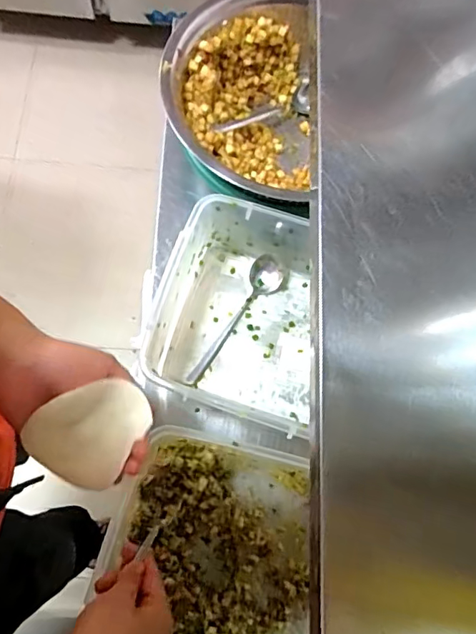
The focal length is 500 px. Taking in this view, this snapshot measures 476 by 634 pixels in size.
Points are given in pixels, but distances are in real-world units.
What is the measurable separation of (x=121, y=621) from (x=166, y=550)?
153 millimetres

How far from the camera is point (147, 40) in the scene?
1.597 m

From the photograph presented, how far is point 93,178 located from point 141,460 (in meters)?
1.327

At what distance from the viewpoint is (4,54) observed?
171.3 cm

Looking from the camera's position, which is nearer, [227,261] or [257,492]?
[257,492]

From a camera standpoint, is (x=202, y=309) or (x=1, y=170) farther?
(x=1, y=170)

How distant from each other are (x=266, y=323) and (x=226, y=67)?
0.348 metres

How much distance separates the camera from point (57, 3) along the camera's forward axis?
1.489 metres

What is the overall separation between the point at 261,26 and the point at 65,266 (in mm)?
1027

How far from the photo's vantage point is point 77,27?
1595mm

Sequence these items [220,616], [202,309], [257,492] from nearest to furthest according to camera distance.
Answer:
[220,616] < [257,492] < [202,309]

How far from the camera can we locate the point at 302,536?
58.3 centimetres

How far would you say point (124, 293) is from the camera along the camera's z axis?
1.475 meters

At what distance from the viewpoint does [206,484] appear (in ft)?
1.662

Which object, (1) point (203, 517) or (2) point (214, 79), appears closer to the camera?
(1) point (203, 517)

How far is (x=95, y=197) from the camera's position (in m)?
1.546

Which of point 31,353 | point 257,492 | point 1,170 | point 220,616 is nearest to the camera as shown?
point 31,353

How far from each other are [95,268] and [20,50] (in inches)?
33.20

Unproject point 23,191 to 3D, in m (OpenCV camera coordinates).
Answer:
(-0.664, -0.389, 1.542)

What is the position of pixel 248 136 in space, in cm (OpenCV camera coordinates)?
(1.4, -24.3, 66.7)

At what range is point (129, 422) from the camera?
0.421m

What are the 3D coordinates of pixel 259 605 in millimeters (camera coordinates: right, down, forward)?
(24, 319, 550)

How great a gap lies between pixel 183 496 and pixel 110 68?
163.7cm
